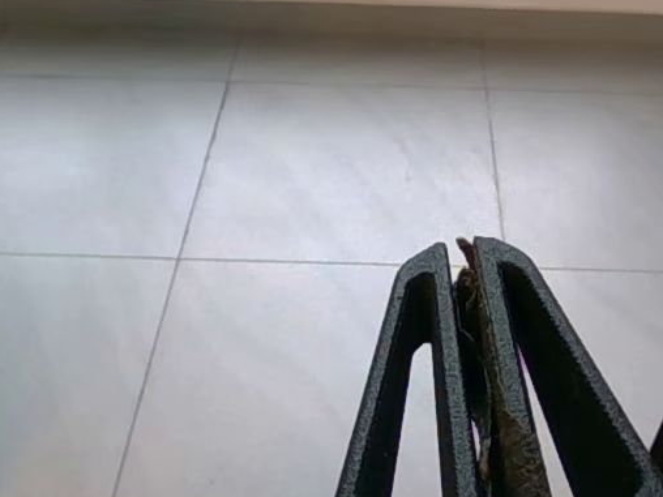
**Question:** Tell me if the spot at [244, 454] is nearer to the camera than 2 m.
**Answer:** yes

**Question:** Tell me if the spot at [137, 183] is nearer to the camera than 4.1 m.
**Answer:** yes

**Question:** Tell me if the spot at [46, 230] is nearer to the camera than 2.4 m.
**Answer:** yes

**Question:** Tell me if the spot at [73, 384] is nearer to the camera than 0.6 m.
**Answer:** no

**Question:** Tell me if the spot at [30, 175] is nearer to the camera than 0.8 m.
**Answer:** no

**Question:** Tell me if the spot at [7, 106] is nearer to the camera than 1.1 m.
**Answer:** no

